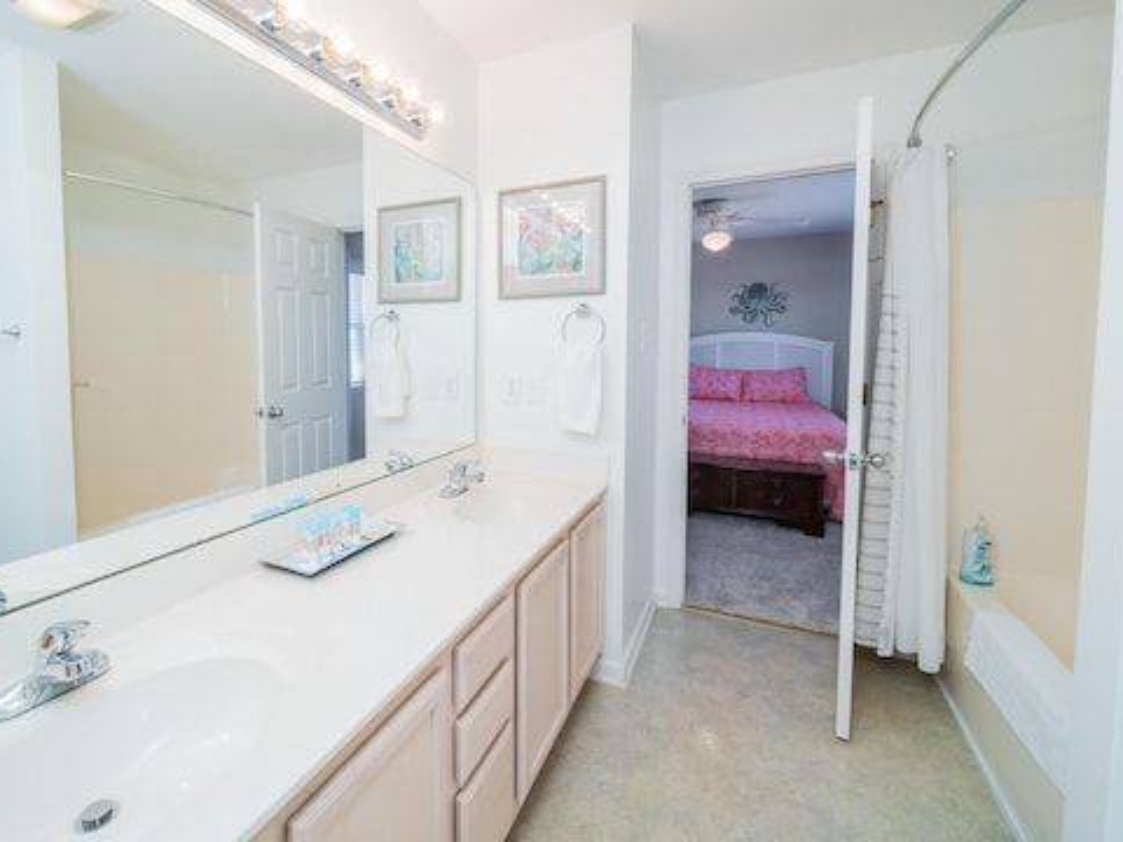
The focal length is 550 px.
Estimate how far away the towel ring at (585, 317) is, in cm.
208.9
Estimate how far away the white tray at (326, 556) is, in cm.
131.2
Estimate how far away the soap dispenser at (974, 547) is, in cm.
207.0
